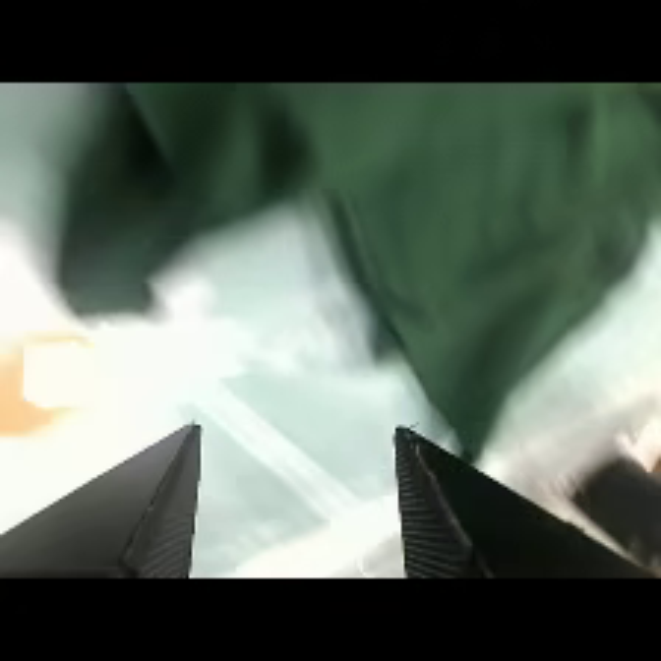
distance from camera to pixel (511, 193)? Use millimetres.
351 millimetres
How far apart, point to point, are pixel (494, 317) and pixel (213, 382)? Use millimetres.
196 millimetres
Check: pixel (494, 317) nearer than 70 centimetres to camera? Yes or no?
Yes
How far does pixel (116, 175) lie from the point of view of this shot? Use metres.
0.202 metres
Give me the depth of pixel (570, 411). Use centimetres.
55.9 centimetres
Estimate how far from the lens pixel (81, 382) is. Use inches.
8.8 inches
